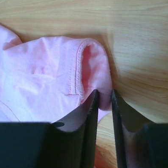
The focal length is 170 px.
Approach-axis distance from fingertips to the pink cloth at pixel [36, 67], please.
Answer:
about 4.2 centimetres
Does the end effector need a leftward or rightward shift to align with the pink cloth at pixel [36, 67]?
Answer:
left
